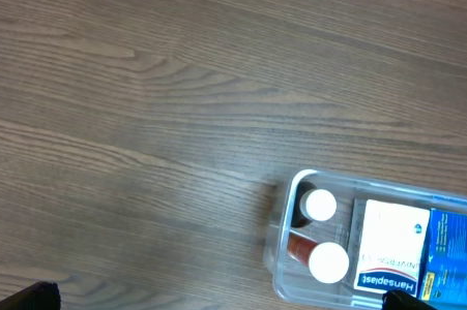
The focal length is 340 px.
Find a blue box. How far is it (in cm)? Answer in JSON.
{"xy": [458, 236], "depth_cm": 40.5}
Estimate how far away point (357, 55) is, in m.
0.448
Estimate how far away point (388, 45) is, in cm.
45.3
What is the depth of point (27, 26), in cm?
40.2
